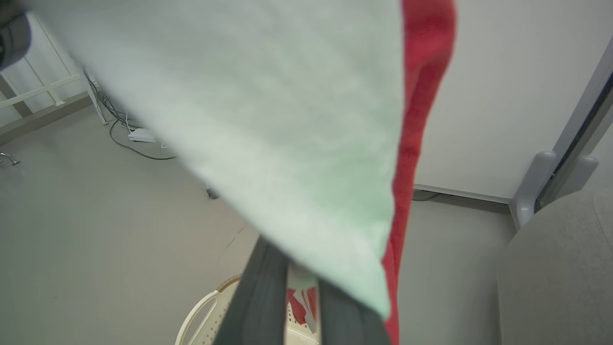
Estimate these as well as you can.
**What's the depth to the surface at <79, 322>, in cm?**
57.1 cm

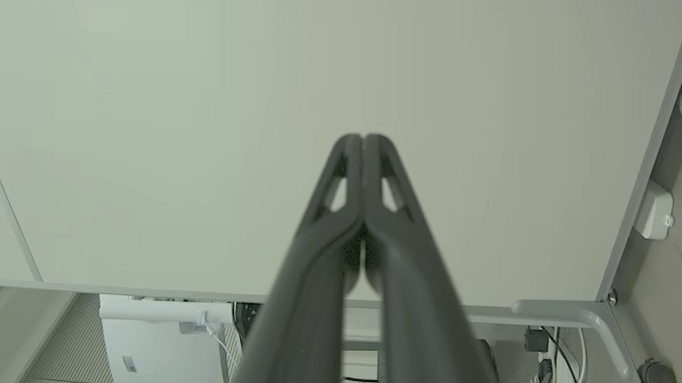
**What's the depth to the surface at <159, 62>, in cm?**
75.0 cm

